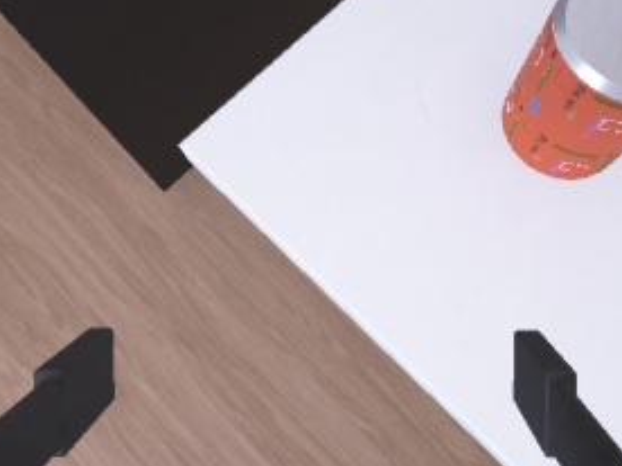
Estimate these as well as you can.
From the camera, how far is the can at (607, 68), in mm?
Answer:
253
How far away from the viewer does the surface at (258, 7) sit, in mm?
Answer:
1006
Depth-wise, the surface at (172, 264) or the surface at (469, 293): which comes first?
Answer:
surface at (469, 293)
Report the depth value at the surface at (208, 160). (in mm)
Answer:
372
